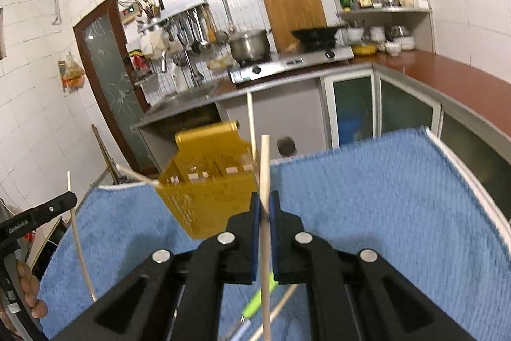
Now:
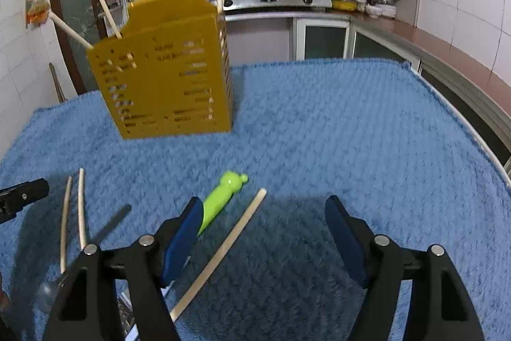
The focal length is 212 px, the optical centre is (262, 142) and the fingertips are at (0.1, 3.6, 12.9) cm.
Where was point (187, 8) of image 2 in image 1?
[226, 144]
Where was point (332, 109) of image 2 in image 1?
[351, 206]
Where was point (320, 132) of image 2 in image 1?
[338, 232]
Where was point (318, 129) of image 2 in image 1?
[337, 230]
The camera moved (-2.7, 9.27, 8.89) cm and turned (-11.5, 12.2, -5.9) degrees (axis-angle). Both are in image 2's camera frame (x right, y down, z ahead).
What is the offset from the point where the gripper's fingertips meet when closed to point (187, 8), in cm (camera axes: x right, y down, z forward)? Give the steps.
Match in image 1: (226, 144)
Lens distortion: too large to triangulate
Estimated depth ≈ 20.4 cm
Right of the camera ≈ -9.0 cm
Down from the camera ≈ -16.1 cm
From the fingertips = (right, down, depth) − fingertips = (-9.0, -16.1, 20.4) − (0.1, 3.6, 12.9) = (-9.1, -19.7, 7.5) cm
Would closing now pinch that exact spot? no
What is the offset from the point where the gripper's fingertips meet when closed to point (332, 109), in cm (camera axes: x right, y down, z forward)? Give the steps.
Match in image 1: (351, 206)
Lens distortion: too large to triangulate
Estimated depth ≈ 26.5 cm
Right of the camera ≈ 9.2 cm
Down from the camera ≈ -4.3 cm
From the fingertips = (right, down, depth) − fingertips = (9.2, -4.3, 26.5) − (0.1, 3.6, 12.9) = (9.1, -7.9, 13.6) cm
Would closing now pinch that exact spot? no
